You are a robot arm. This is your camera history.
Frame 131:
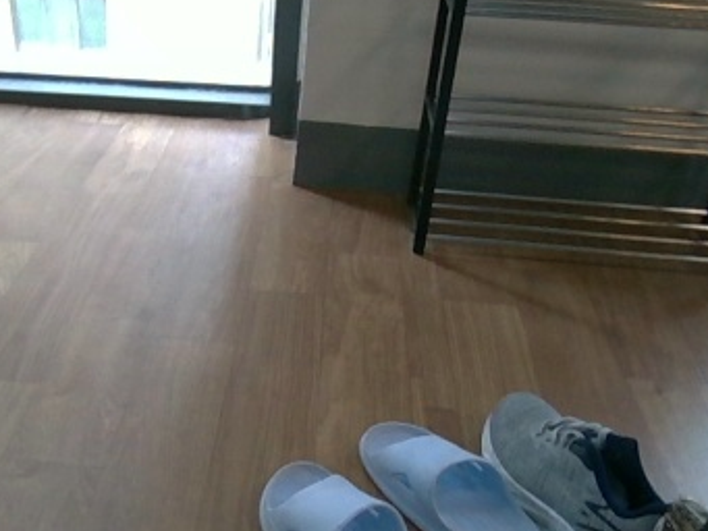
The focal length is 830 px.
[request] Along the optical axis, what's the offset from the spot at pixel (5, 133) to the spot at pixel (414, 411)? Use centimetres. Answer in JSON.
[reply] {"estimate_cm": -69.5}
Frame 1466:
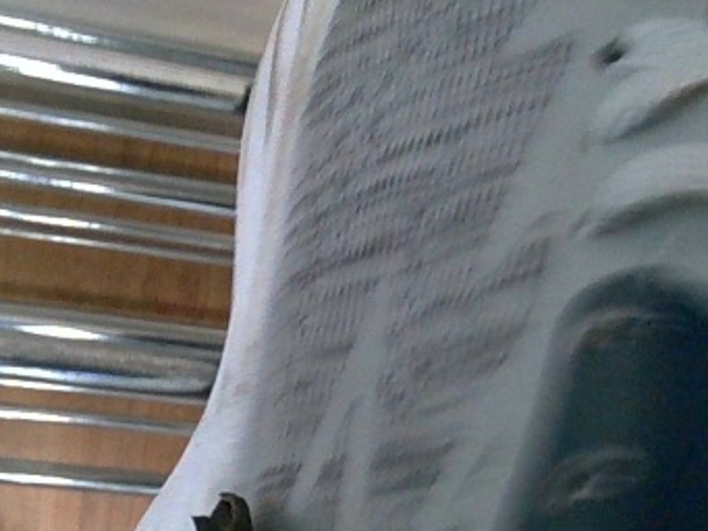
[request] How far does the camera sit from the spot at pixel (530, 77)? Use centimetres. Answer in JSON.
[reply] {"estimate_cm": 9.8}
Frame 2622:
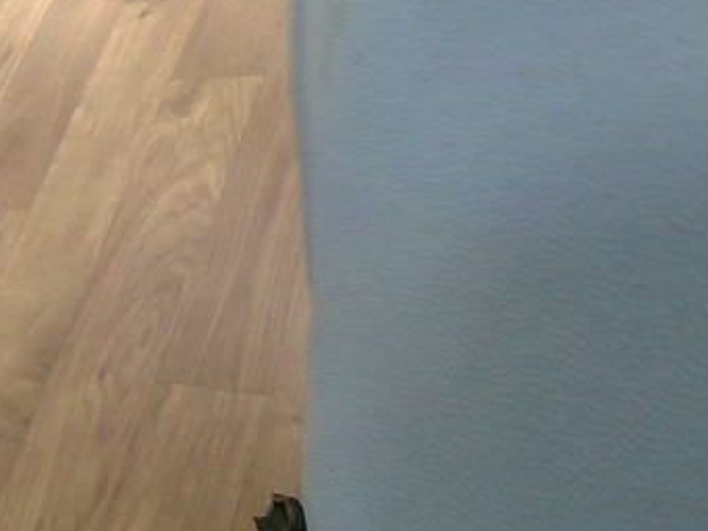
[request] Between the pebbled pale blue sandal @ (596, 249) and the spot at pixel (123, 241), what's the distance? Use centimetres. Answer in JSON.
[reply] {"estimate_cm": 75.2}
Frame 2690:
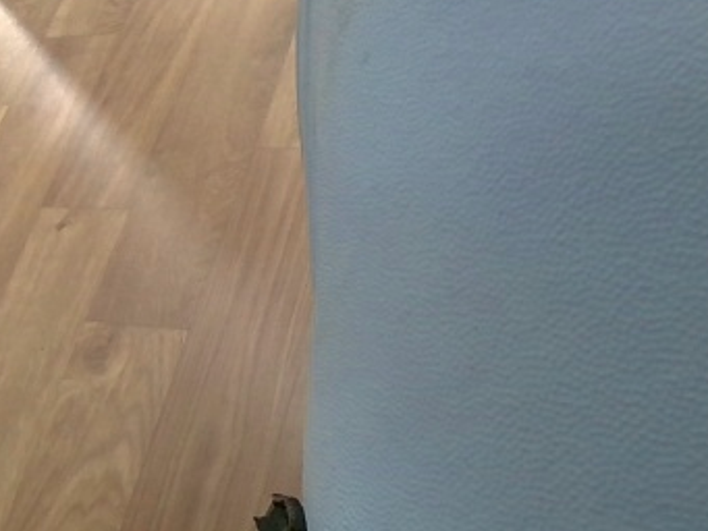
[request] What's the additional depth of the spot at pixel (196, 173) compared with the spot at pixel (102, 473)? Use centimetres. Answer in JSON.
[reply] {"estimate_cm": 15.8}
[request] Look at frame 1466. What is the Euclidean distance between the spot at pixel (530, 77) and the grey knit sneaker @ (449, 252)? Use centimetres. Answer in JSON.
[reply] {"estimate_cm": 2.2}
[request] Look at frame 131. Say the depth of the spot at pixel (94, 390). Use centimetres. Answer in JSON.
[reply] {"estimate_cm": 88.6}
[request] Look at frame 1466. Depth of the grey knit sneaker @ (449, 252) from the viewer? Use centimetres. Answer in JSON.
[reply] {"estimate_cm": 9.1}
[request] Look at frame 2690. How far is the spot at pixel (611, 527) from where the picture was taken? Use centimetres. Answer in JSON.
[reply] {"estimate_cm": 6.5}
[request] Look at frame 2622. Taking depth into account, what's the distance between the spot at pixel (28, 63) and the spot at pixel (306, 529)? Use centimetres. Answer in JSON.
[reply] {"estimate_cm": 101.6}
